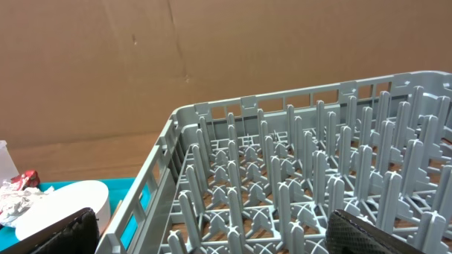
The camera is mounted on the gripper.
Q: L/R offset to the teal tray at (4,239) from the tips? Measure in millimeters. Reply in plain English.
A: Just about 322 mm to the left.
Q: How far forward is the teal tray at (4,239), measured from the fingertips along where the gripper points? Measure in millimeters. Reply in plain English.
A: Looks like 195 mm.
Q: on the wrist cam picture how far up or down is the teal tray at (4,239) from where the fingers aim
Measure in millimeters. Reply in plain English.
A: Approximately 232 mm down.
